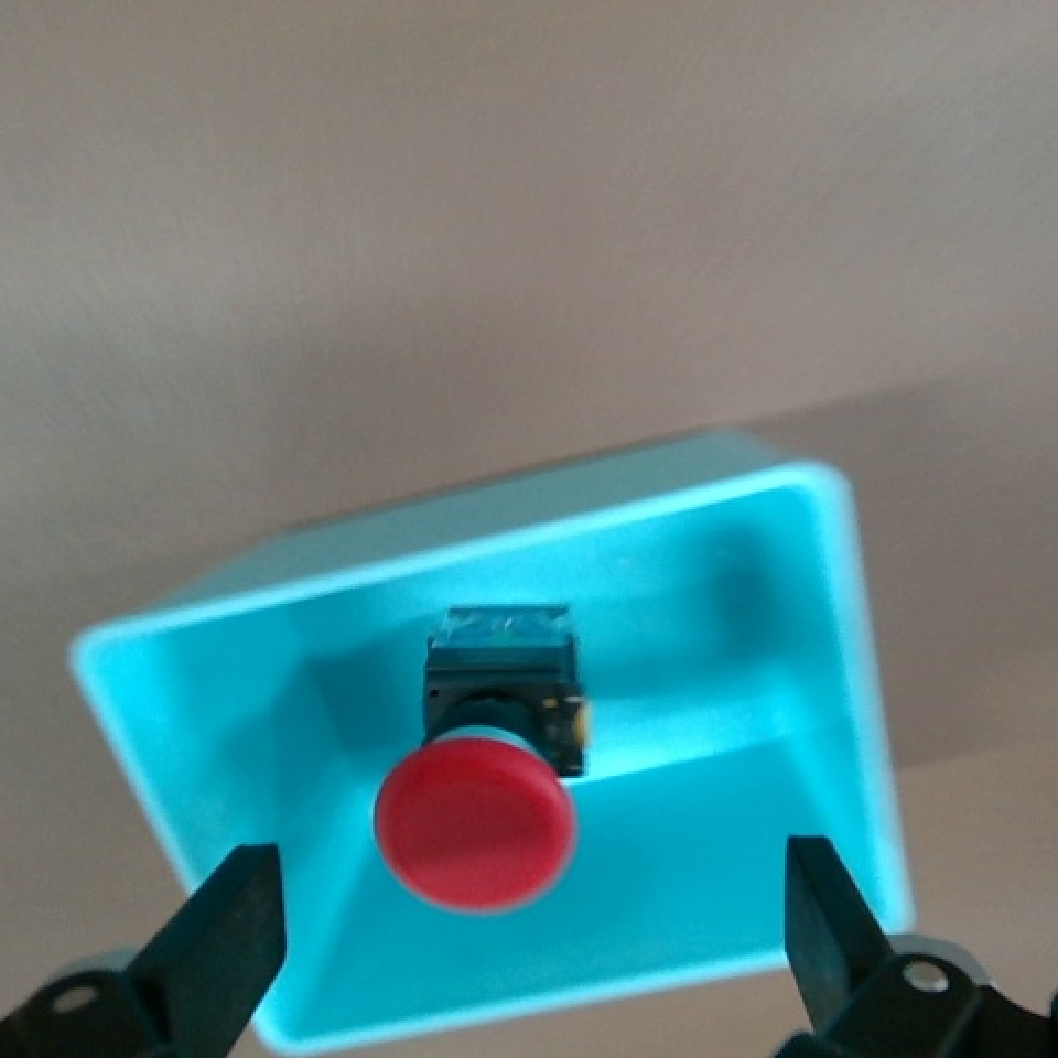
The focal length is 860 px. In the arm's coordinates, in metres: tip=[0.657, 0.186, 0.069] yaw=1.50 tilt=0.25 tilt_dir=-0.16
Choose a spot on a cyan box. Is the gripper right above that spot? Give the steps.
Cyan box: pixel (810, 640)
Spot straight below the gripper: (539, 861)
Error right in the image ~ 0.059 m
Error up in the image ~ 0.027 m
Image right, in the arm's axes = (cos(yaw), sin(yaw)) = (cos(1.50), sin(1.50)) = (0.071, 0.997)
Image up, in the arm's axes = (-sin(yaw), cos(yaw)) = (-0.997, 0.071)
Move = error right * image right + error up * image up = 0.059 * (0.071, 0.997) + 0.027 * (-0.997, 0.071) = (-0.023, 0.061) m
New position = tip + move = (0.657, 0.186) + (-0.023, 0.061) = (0.634, 0.247) m
Length of the move = sqrt((-0.023)**2 + 0.061**2) = 0.065 m
Lined up (within 0.02 m)? 0.065 >= 0.02, so no
